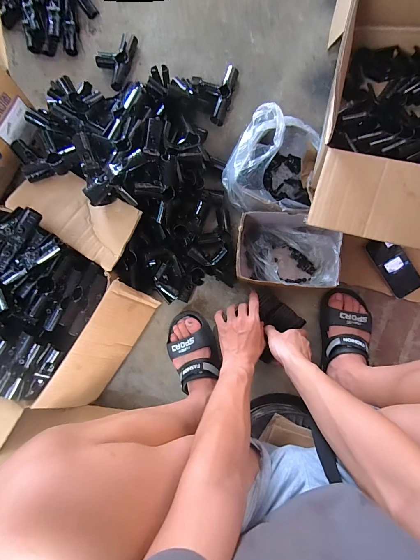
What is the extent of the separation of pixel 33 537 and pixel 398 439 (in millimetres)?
362

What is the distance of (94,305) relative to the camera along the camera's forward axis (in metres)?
0.56

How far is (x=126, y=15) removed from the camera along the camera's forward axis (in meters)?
0.74

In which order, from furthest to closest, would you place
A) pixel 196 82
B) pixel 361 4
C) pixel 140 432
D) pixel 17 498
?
1. pixel 196 82
2. pixel 361 4
3. pixel 140 432
4. pixel 17 498

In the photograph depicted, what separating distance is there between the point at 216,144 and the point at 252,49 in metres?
0.26

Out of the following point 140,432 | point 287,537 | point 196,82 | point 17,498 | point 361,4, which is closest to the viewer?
point 17,498

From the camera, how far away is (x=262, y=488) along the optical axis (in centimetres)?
39.1

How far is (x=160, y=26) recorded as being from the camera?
2.390ft

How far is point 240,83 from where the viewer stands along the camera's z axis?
2.285ft

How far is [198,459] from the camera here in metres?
0.32

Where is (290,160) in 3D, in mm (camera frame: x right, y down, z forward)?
(194, -288, 676)

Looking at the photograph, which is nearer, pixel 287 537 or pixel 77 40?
pixel 287 537

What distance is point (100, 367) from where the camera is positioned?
61.0 centimetres

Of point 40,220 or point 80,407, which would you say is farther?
point 80,407

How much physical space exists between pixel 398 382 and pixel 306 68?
733 mm

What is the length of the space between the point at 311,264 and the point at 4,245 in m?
0.64

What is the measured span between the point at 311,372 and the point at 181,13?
90.4 centimetres

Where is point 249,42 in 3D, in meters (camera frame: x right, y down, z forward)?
(0.100, -0.599, 0.706)

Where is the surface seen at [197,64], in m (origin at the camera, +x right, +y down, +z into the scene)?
(-0.032, -0.544, 0.708)

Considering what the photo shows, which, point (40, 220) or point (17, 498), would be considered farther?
point (40, 220)

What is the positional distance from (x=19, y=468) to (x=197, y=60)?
868 mm

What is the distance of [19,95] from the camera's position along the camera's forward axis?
0.63 m

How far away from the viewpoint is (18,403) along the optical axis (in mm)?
546
